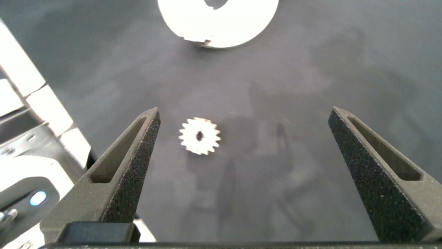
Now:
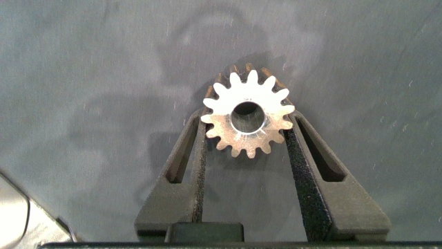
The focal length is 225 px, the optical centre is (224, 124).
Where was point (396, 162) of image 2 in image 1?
[292, 152]
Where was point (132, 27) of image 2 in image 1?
[162, 93]
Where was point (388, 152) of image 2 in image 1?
[287, 146]
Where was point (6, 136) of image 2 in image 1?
[100, 145]
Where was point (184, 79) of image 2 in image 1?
[184, 114]
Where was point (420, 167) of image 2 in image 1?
[306, 154]
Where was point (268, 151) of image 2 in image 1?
[218, 140]
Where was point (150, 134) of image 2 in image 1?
[168, 141]
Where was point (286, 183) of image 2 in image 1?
[237, 166]
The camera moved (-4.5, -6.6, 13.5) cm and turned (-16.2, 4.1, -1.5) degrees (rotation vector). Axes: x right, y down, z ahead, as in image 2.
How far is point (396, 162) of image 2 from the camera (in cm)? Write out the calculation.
Same point in image 1: (292, 152)
Lens distortion: small
With the camera's turn undone = (292, 152) rotated by (16.2, -4.1, 1.5) degrees = (275, 90)
Parallax in x = 275 − 396 = -121 px
Pixels from centre = 275 − 224 = 51 px
Depth = (focal length × move right − pixels from centre × move ahead) ÷ parallax = (225 × (-4.5) − 51 × 13.5) ÷ (-121) = (-1012.5 − 688.5) ÷ (-121) = -1701 ÷ (-121) = 14.1 cm
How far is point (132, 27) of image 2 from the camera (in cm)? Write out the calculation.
Same point in image 1: (162, 93)
Lens distortion: small
With the camera's turn undone = (162, 93) rotated by (16.2, -4.1, 1.5) degrees = (140, 20)
Parallax in x = 140 − 132 = 8 px, too small to triangulate
Depth ≈ 12.2 cm
